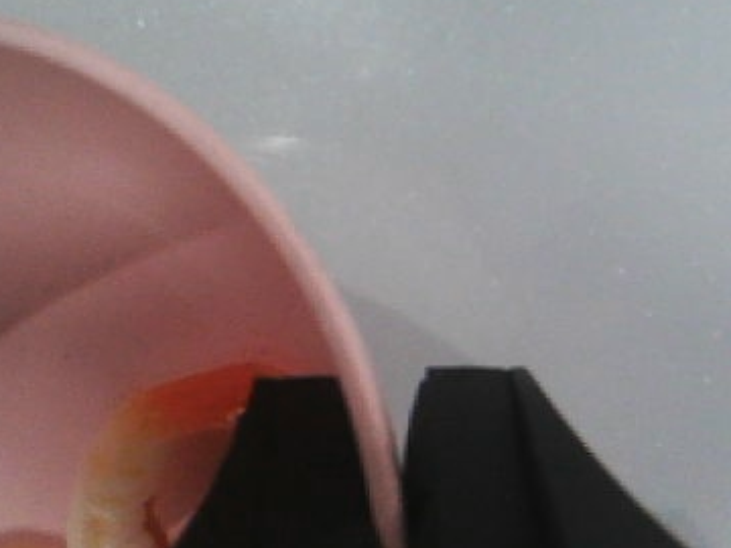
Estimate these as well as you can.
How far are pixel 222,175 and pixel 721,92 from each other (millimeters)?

78

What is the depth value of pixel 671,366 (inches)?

6.1

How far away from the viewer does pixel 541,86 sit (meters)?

0.161

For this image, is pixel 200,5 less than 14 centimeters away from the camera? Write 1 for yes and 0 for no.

0

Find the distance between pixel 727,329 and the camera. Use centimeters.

15.4

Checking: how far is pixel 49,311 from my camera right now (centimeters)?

16.2

